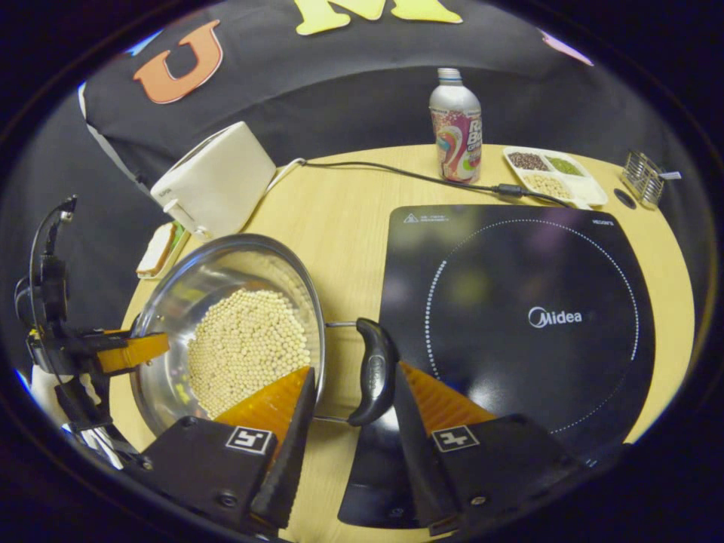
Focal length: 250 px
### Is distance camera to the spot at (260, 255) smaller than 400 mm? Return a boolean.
True

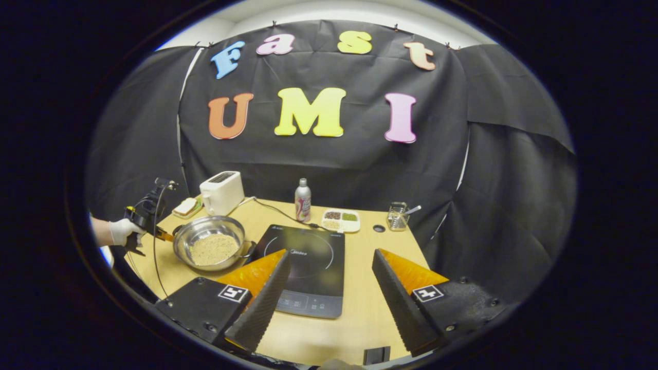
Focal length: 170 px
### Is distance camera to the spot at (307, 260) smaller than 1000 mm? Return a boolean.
True

